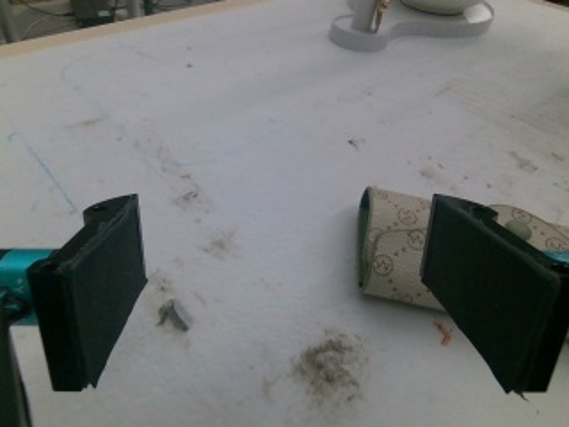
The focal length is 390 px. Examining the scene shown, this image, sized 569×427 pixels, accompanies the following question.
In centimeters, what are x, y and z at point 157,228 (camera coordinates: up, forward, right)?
(-0.8, 19.1, -6.5)

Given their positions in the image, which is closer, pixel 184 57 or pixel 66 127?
pixel 66 127

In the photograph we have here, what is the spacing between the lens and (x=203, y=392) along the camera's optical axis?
13.9 cm

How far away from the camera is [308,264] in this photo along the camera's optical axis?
7.43 inches

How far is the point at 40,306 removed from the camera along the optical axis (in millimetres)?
64

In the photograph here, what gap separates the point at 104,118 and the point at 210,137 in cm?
7.6

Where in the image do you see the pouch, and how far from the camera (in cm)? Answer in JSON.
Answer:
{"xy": [395, 248], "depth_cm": 16.5}

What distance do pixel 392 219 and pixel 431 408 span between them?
7.7 centimetres

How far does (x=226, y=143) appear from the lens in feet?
0.82

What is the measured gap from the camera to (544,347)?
0.07 metres

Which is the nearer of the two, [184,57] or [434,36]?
[184,57]

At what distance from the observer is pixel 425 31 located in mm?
433

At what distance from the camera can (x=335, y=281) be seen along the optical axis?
0.18 meters

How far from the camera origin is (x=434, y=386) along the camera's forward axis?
155 mm

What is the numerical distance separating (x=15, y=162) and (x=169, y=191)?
9.4 cm

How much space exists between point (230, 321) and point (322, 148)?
0.464 feet

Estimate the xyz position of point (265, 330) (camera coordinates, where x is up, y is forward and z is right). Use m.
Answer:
(-0.049, 0.161, -0.008)

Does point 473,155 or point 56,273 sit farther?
point 473,155
